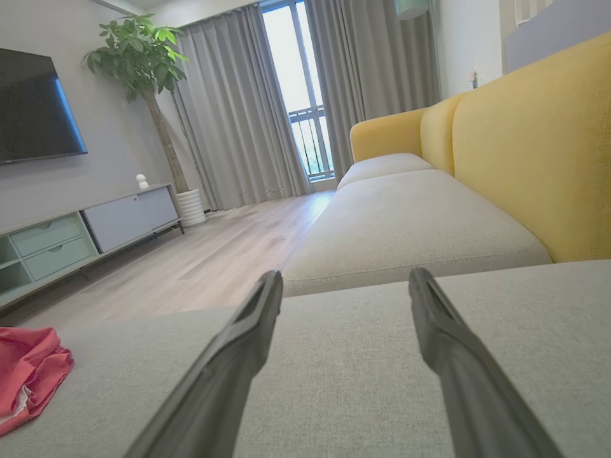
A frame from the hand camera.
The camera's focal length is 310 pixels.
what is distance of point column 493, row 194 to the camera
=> ~0.876 m
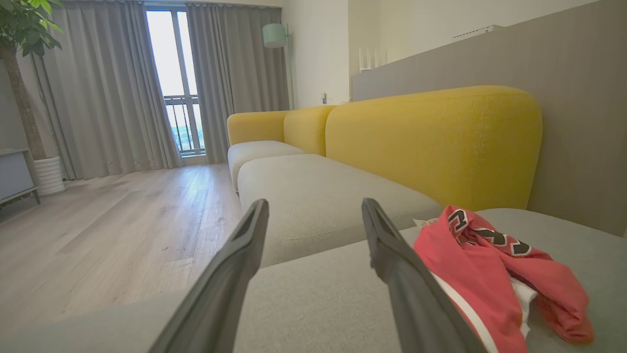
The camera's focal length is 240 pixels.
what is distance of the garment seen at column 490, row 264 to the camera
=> ~0.257 m
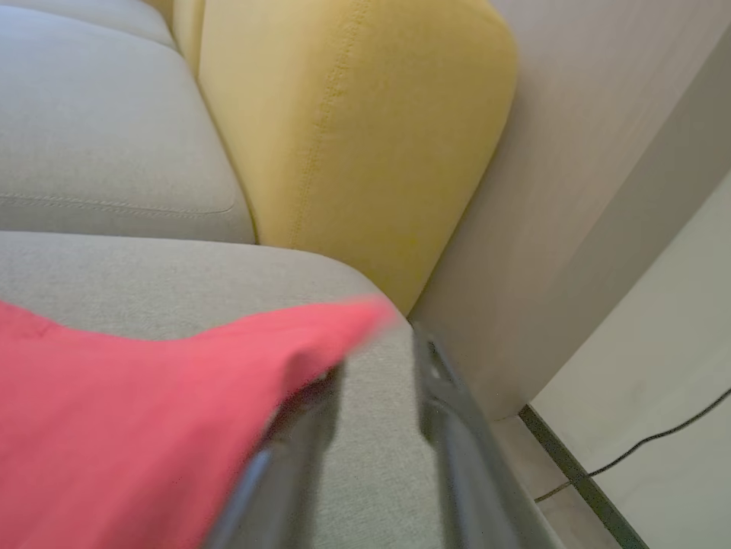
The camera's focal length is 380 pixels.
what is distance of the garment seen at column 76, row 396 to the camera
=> ~0.158 m
